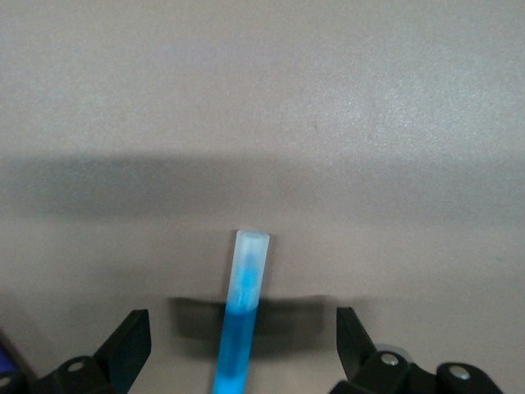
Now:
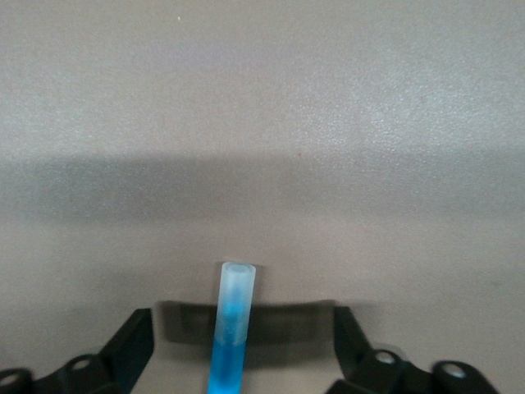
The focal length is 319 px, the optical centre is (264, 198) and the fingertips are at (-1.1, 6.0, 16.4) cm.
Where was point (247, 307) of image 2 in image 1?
[260, 275]
